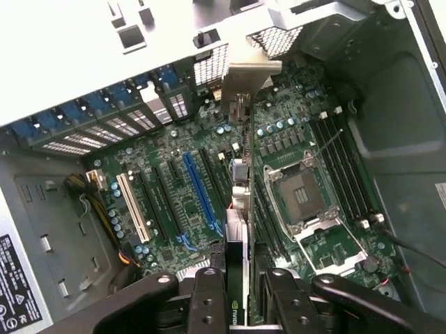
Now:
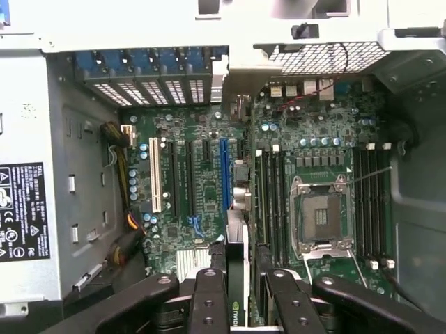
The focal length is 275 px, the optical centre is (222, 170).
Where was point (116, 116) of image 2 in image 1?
[80, 165]
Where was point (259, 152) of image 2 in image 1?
[221, 155]
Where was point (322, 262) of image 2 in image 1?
[316, 237]
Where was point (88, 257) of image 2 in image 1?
[86, 305]
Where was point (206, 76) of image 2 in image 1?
[139, 105]
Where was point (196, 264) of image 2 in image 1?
hidden
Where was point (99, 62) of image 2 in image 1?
[37, 125]
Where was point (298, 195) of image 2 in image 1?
[273, 183]
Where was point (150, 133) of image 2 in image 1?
[116, 171]
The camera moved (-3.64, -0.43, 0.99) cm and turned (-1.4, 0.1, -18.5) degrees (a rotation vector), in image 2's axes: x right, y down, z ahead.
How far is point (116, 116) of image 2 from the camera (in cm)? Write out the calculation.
Same point in image 1: (80, 165)
Lens distortion: small
With the camera's turn undone = (80, 165) rotated by (1.4, -0.1, 18.5) degrees = (89, 113)
Parallax in x = 89 - 116 = -27 px
Pixels from centre = 89 - 222 = -133 px
Depth = (focal length * move right - pixels from centre * move ahead) / parallax = (275 * (-3.64) - (-133) * 0.99) / (-27) = (-1001 - (-131.67)) / (-27) = -869.33 / (-27) = 32.2 cm
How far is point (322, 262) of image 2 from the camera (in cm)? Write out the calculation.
Same point in image 1: (316, 237)
Lens distortion: small
With the camera's turn undone = (316, 237) rotated by (1.4, -0.1, 18.5) degrees = (290, 256)
Parallax in x = 290 - 322 = -32 px
Pixels from centre = 290 - 222 = 68 px
Depth = (focal length * move right - pixels from centre * move ahead) / parallax = (275 * (-3.64) - 68 * 0.99) / (-32) = (-1001 - 67.32) / (-32) = -1068.32 / (-32) = 33.4 cm
